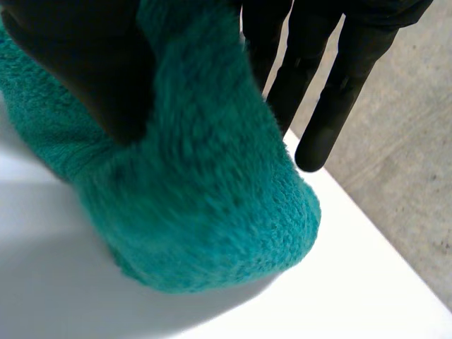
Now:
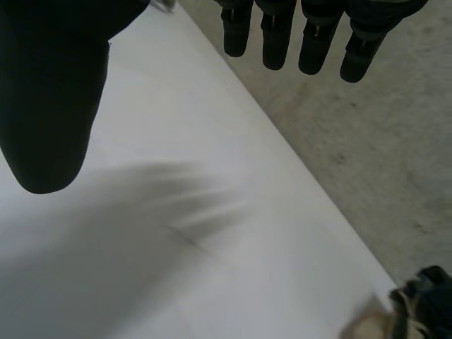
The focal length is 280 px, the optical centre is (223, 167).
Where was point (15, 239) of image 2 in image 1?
out of view
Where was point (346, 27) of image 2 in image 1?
[438, 101]
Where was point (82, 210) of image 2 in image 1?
out of view
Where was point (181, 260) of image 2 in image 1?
out of view
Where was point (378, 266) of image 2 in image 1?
out of view
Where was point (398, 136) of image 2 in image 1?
out of view
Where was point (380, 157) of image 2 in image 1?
out of view
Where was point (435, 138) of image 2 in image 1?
out of view
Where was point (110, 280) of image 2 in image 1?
out of view
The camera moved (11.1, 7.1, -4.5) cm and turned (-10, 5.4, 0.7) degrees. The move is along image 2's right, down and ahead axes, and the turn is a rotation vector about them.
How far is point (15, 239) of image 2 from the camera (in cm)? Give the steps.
Match in image 1: out of view, so can't triangulate
Depth ~ 14.0 cm
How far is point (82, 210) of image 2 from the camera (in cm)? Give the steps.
Match in image 1: out of view, so can't triangulate
Depth ~ 17.6 cm
